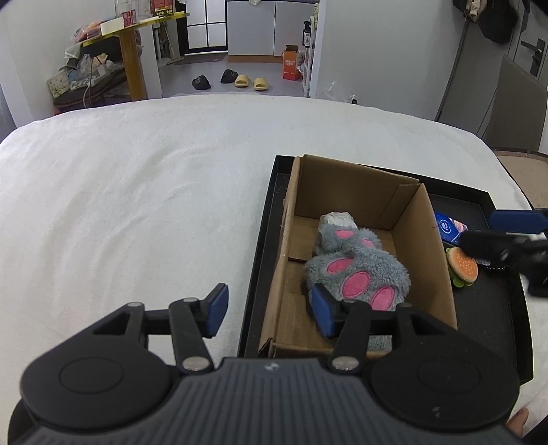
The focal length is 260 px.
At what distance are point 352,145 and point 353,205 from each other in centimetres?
22.9

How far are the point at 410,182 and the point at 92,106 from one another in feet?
4.535

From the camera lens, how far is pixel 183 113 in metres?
0.552

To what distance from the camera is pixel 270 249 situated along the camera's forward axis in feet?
1.005

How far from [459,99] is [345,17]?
0.861 m

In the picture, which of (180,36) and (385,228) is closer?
(385,228)

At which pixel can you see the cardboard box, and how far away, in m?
[360,192], 0.289 m

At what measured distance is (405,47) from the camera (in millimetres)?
1082

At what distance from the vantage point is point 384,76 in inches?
49.76

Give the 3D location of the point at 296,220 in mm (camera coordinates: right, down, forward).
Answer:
(33, -10, 322)

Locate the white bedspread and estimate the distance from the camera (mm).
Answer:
(137,192), 378 mm

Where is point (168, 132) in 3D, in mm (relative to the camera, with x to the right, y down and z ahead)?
(-222, -207, 495)

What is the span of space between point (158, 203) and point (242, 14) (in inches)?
98.30

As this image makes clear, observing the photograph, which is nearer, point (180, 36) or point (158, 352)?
point (158, 352)

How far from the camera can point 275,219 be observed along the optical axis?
1.098 feet

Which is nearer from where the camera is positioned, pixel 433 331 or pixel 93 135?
pixel 433 331

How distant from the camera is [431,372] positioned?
4.9 centimetres

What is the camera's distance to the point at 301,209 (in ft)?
1.043

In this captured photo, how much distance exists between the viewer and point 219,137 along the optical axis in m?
0.481
